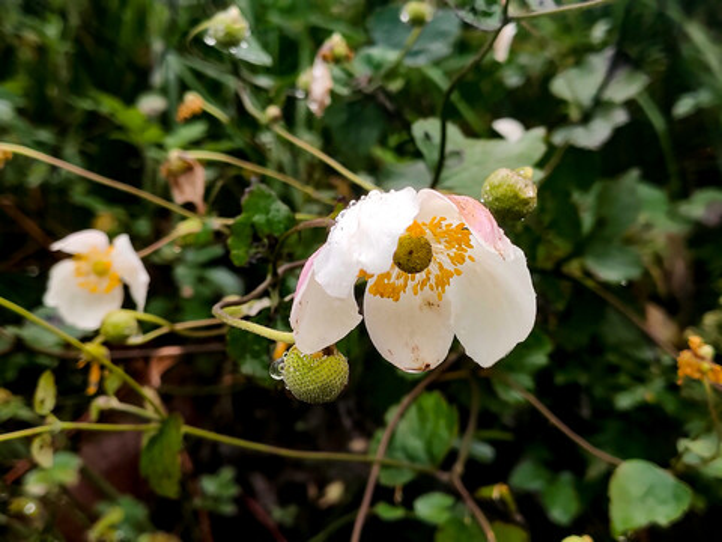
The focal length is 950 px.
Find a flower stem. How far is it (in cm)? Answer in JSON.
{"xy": [259, 172], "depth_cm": 27.4}
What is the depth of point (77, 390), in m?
0.313
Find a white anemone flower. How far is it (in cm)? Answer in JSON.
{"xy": [417, 282], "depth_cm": 20.5}
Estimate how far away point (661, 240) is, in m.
0.336
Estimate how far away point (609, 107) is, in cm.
28.5
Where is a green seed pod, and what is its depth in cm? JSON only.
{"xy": [315, 374], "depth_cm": 18.8}
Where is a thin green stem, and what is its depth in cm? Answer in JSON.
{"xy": [298, 452], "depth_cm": 26.6}
